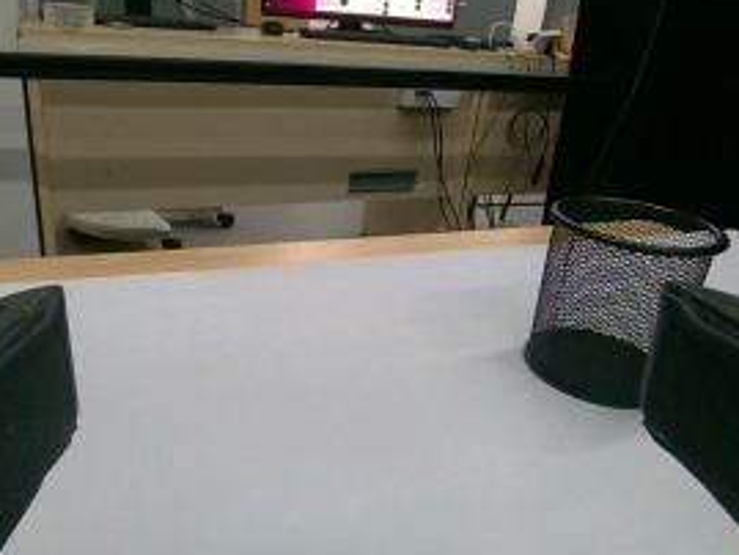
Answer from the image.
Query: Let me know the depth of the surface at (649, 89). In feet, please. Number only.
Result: 4.8
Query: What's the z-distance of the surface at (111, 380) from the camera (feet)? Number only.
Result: 1.0
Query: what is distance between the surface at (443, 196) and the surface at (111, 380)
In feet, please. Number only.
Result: 5.1
